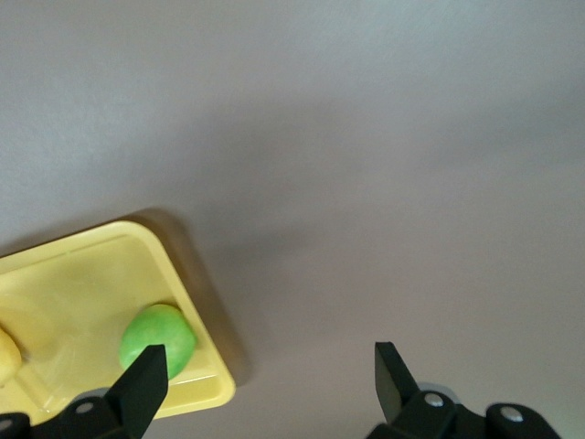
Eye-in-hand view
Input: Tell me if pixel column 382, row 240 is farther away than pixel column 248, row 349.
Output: no
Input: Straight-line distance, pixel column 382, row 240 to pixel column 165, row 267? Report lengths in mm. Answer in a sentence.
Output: That's roughly 224 mm.
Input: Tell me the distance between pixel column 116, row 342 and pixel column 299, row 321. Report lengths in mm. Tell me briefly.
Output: Estimated: 228 mm.
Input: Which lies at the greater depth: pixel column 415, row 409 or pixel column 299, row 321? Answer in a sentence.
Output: Pixel column 299, row 321 is deeper.
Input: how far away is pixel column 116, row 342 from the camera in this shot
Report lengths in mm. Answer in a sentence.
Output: It's 434 mm away.
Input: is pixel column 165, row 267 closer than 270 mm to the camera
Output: no
